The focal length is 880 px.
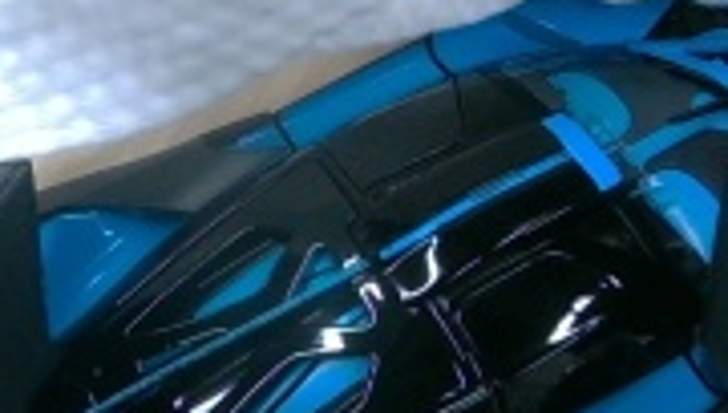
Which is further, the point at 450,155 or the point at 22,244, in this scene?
the point at 450,155

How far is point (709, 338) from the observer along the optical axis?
10.1cm

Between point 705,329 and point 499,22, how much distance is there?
0.173 ft

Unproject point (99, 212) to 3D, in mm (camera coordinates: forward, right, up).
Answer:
(104, -32, -1)

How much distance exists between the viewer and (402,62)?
120mm

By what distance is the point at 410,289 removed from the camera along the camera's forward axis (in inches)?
3.82

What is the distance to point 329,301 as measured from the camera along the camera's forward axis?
0.10 m

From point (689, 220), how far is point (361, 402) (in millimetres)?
48

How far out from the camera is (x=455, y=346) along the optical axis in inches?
3.78

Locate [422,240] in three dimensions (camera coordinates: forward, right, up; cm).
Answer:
(9.9, 0.6, -0.4)

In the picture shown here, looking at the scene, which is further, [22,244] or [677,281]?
[677,281]

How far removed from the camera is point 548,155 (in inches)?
4.14

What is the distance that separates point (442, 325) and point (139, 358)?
0.107ft

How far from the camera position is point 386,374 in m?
0.10

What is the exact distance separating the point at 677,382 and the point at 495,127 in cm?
3.6

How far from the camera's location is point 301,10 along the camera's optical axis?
4.07 inches

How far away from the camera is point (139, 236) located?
0.338 feet

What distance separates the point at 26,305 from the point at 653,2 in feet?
0.33

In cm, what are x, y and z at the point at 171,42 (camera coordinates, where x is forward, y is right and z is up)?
(10.4, -2.3, 2.0)

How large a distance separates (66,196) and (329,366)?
0.04m
